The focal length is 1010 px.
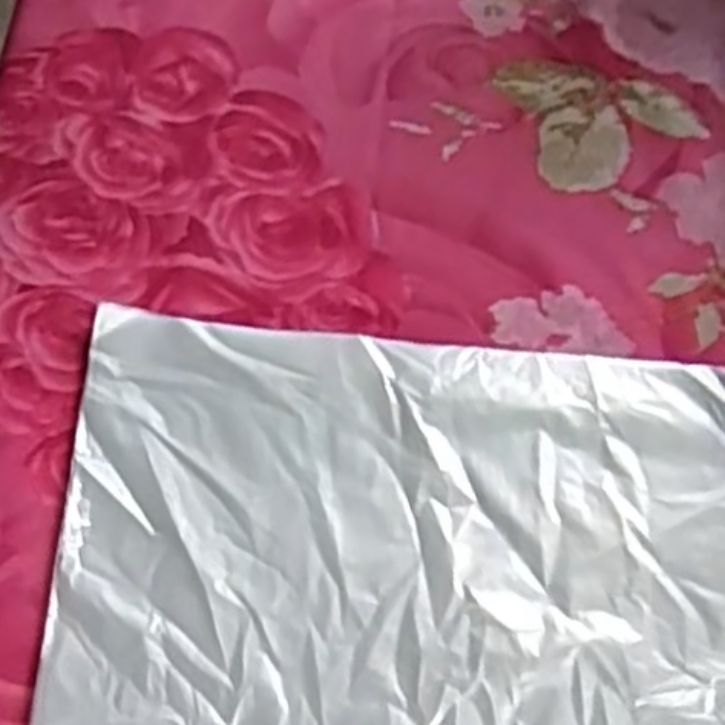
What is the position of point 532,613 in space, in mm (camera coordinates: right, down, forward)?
(64, 96, 387)

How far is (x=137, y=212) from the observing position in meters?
0.475

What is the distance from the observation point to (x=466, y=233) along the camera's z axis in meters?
0.502

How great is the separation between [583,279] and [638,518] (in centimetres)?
12.3

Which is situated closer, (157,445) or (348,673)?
(348,673)

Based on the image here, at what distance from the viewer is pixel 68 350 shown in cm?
42.3

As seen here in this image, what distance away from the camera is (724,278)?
50.7cm

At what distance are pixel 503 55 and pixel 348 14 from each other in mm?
88

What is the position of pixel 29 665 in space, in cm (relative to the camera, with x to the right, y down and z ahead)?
(-11.9, 10.8, 34.4)

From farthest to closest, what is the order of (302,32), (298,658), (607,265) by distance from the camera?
(302,32) > (607,265) > (298,658)

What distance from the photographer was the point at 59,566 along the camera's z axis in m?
0.363

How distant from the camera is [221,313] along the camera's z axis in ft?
1.464

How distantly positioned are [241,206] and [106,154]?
0.075 metres

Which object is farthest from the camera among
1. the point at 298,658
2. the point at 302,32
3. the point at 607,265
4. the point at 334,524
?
the point at 302,32

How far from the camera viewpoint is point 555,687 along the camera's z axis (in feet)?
1.213

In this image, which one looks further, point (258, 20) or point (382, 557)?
point (258, 20)

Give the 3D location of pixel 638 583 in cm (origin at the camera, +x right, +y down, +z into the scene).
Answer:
(10.7, 8.6, 40.2)

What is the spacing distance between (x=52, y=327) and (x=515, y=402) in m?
0.202

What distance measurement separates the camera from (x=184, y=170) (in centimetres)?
49.3

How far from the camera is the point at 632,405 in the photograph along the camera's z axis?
45.1 cm

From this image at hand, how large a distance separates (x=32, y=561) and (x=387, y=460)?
0.482 feet

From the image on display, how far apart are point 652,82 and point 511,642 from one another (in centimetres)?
33.6

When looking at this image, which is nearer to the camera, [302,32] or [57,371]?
[57,371]
